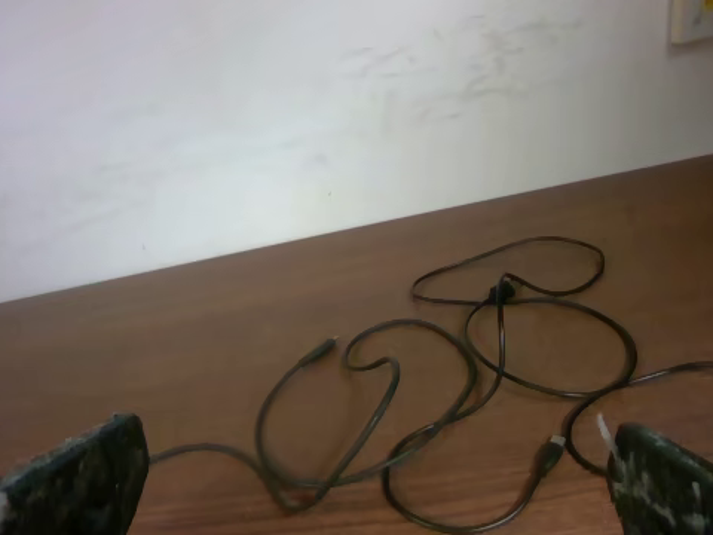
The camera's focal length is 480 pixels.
What's the camera's distance to the surface at (11, 171) (cm)?
=> 62.2
Find the depth of the surface at (36, 144). Give it in cm.
=> 60.6
what is distance of the surface at (517, 247) to the camera
Give it in cm.
=> 48.6
Checking: how far is the surface at (517, 247) from the surface at (11, 171) (cm)?
=> 62.0
farther from camera: the surface at (596, 480) than the surface at (43, 333)? Return a boolean.
=> False
what's the real distance the surface at (596, 480) to the surface at (94, 43)
Give it in cm.
=> 63.5
Say which is nearer to the lens: the surface at (446, 445) or the surface at (94, 43).
=> surface at (446, 445)
Estimate the distance that separates the surface at (36, 144) and the surface at (446, 445). Give it in cm.
=> 60.2
